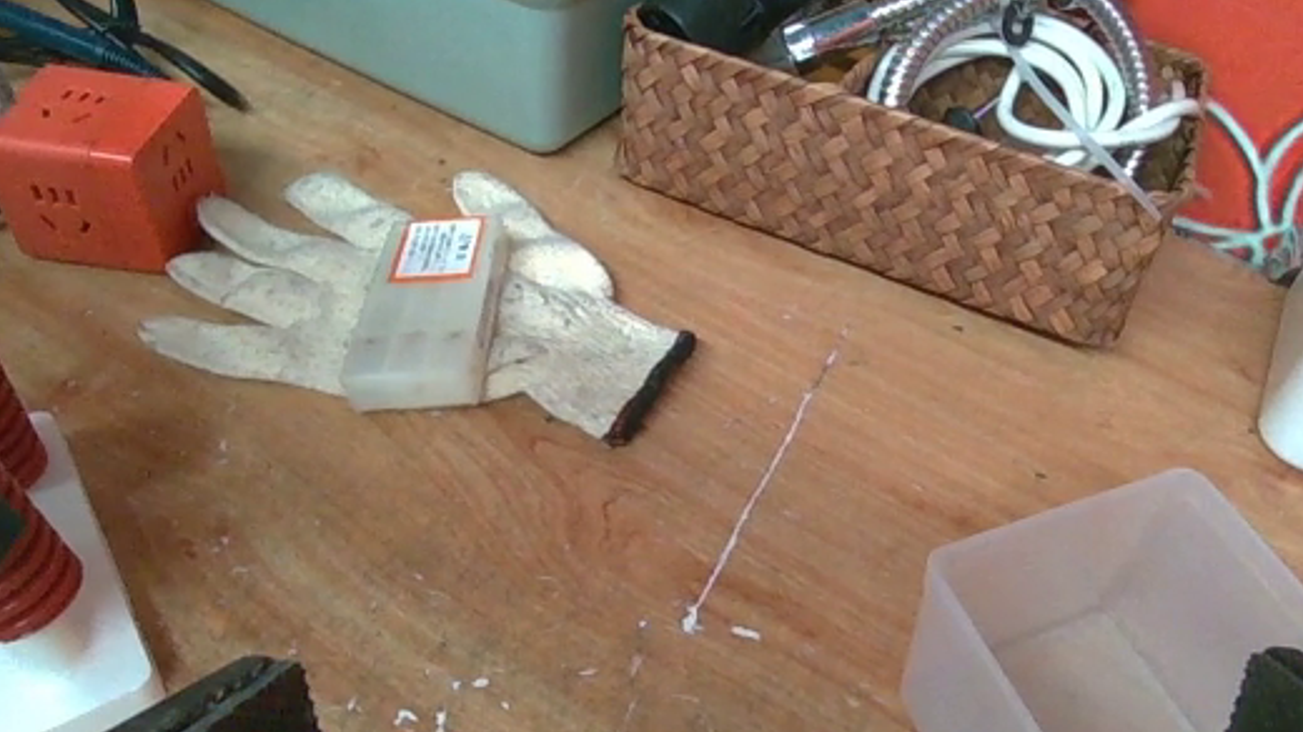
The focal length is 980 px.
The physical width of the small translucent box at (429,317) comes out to 0.054 metres.
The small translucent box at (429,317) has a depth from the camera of 0.373 metres.
